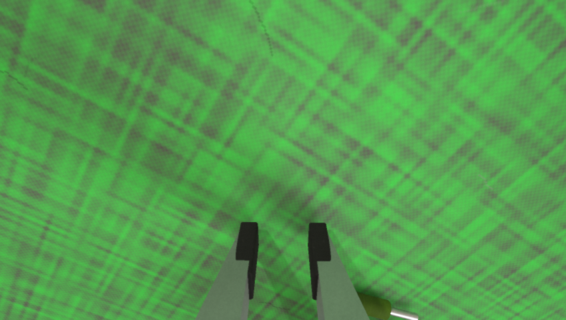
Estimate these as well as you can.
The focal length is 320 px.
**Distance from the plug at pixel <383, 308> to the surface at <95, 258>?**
145mm

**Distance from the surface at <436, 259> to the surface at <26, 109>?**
187mm

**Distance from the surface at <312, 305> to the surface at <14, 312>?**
165mm

